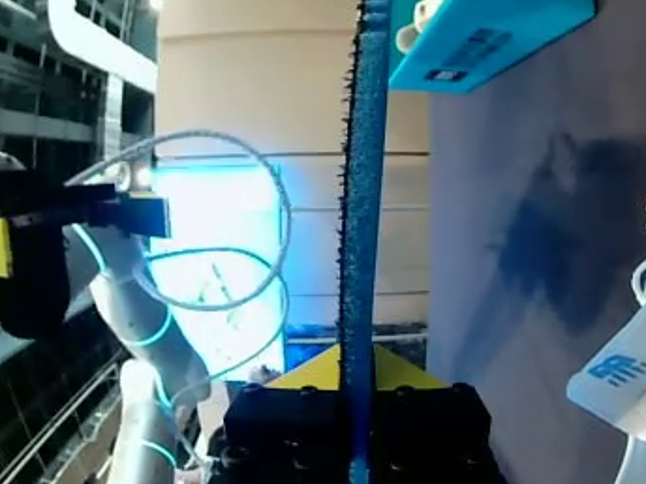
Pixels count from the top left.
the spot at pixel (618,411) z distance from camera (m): 0.1
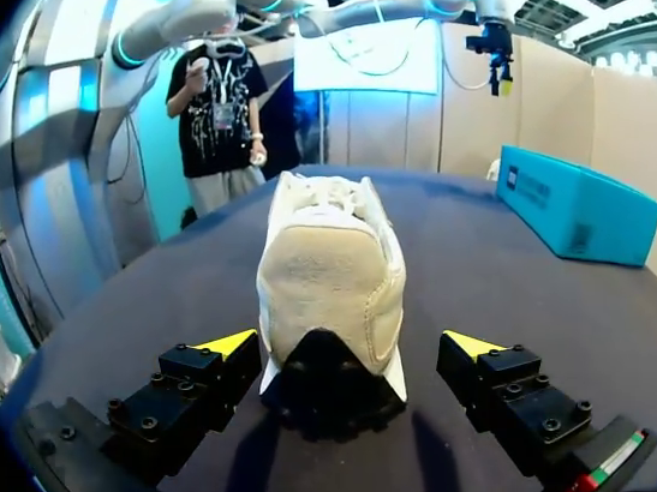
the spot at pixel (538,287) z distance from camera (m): 0.2
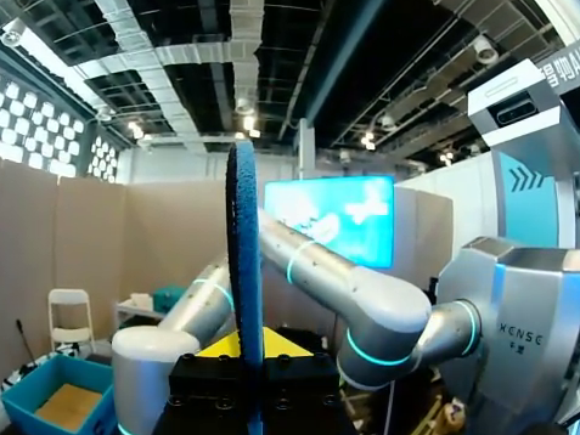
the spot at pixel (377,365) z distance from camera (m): 0.3
